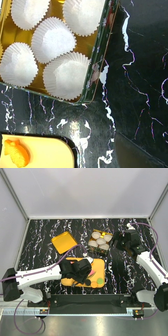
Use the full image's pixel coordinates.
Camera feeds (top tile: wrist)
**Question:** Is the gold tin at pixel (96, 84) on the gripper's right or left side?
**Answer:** right

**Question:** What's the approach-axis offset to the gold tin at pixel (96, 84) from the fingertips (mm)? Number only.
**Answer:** 143

